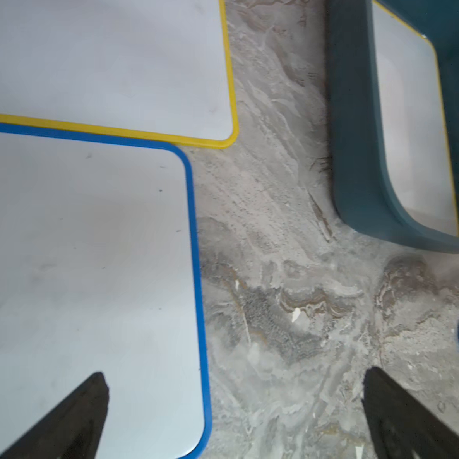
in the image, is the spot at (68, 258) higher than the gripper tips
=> yes
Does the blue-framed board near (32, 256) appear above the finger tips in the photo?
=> yes
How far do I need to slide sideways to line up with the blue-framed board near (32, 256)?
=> 12.3 centimeters to the left
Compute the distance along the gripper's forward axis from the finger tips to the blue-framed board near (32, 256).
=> 7.2 centimeters
